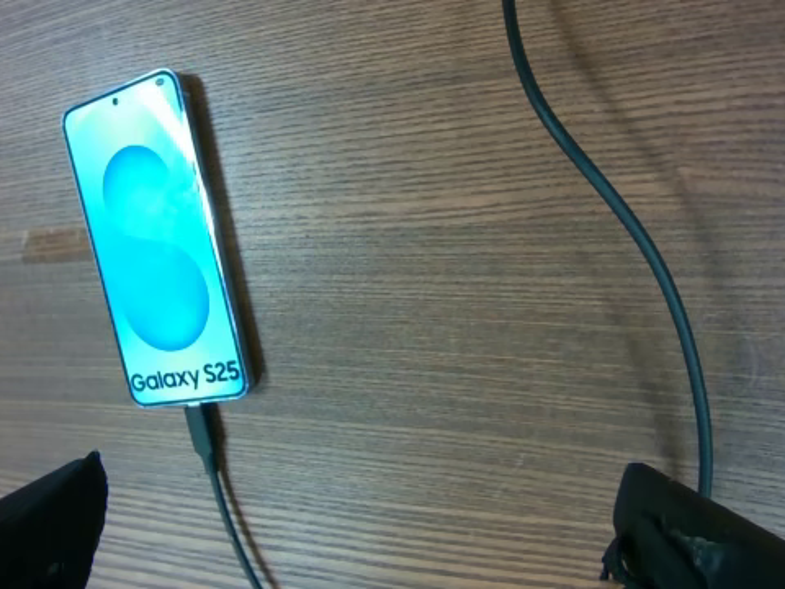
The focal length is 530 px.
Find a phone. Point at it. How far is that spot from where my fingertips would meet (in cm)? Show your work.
Where the fingertips would meet: at (360, 488), depth: about 9.5 cm
Phone: at (134, 157), depth: about 23.6 cm
Ahead = object depth - fingertip depth = 23.6 - 9.5 = 14.1 cm
Right of the fingertips: about -10.1 cm
Down from the fingertips: about -9.5 cm
Distance = sqrt(ahead^2 + right^2 + down^2) = sqrt(14.1^2 + (-10.1)^2 + (-9.5)^2) = 19.8 cm
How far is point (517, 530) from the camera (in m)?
0.213
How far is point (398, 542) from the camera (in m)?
0.231
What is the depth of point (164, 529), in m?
0.274
